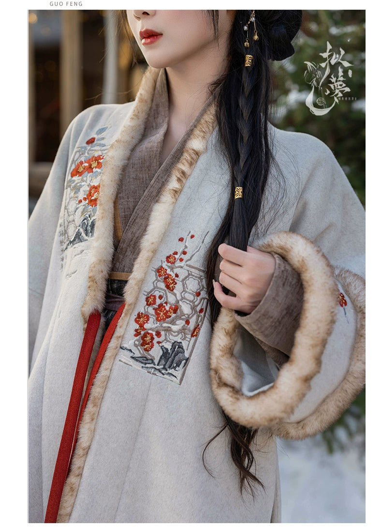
Input: Between the woman at pixel (187,287) and the coat sleeve at pixel (320,316), how far is it? A rough figure will do. Write numbers in words.
Output: Nine inches.
Input: Check: the plush fur cuff at pixel (301,354) nearer than 90 inches to camera? Answer yes or no.
Output: Yes.
Input: Estimate the distance that separates the spot at (216,288) and the plush fur cuff at pixel (301,354). A rough figure will do. Write numbers in words.
Output: Seven inches.
